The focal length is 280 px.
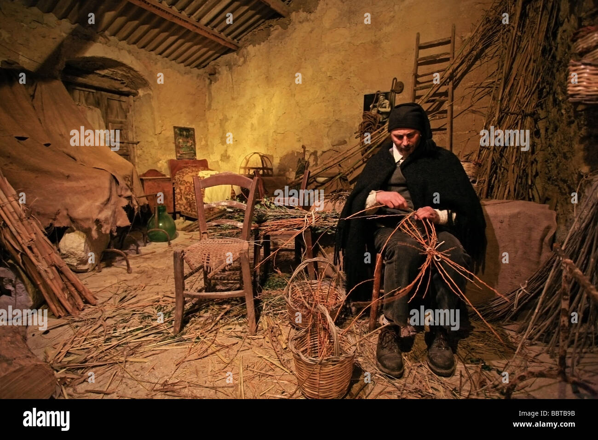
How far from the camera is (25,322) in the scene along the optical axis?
2.29 metres

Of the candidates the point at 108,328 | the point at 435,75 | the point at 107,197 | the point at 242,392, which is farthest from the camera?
the point at 435,75

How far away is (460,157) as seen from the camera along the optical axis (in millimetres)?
3912

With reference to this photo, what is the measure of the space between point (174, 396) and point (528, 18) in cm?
476

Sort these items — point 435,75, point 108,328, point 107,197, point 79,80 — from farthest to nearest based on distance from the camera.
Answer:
point 79,80, point 435,75, point 107,197, point 108,328

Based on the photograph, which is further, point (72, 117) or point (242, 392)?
point (72, 117)

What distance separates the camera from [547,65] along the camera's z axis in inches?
106

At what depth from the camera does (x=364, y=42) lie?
4.71 m

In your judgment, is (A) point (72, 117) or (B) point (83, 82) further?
(B) point (83, 82)

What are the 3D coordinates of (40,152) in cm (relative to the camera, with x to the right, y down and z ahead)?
(-319, -84, 347)

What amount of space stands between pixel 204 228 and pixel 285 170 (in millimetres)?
3629

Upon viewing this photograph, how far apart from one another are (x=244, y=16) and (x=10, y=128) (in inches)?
180

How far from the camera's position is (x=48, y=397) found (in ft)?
4.85

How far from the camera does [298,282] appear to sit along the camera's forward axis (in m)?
2.45

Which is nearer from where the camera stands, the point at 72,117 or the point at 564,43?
the point at 564,43

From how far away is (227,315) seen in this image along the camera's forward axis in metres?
2.52

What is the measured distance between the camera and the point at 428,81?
418cm

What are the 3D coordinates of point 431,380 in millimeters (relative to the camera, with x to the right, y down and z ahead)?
(812, 984, 1729)

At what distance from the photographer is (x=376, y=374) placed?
5.89 ft

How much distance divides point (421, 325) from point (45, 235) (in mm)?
3505

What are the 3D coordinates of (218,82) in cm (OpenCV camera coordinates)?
(-205, -350, 718)

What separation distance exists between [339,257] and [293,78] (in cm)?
460

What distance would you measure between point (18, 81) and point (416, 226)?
5582mm
